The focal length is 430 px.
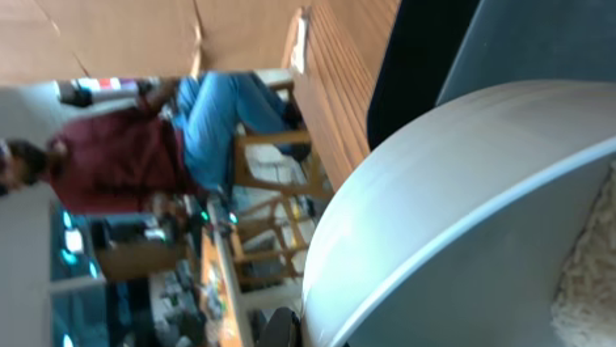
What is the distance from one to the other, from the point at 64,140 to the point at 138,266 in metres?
2.529

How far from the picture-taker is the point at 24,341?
140.02 inches

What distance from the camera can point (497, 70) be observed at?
213mm

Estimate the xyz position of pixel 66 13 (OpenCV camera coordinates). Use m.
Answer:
(-0.204, -0.135, 0.356)

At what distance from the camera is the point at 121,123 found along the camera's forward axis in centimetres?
160.6

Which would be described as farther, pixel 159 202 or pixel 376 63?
pixel 159 202

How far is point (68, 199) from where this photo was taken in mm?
1530

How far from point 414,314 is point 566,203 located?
0.185 feet

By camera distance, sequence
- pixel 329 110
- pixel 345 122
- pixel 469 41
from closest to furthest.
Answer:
pixel 469 41 → pixel 345 122 → pixel 329 110

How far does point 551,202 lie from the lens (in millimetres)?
126

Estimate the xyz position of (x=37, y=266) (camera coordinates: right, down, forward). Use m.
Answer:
(-2.472, 0.850, 3.818)

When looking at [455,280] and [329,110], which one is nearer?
[455,280]

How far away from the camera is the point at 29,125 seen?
3.456 metres

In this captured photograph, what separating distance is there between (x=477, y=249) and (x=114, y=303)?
4469 mm

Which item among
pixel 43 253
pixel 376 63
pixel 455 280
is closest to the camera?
pixel 455 280

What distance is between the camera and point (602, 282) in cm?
12.6

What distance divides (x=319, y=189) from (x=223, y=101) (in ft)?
2.715

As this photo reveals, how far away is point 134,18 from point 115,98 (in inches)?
69.34

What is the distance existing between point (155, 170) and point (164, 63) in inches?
48.36

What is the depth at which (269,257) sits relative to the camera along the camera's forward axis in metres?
2.623

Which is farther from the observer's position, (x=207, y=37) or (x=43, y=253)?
(x=43, y=253)

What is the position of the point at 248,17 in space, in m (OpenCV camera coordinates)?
(-0.058, -0.152, 0.417)

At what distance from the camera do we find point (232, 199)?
169.1cm
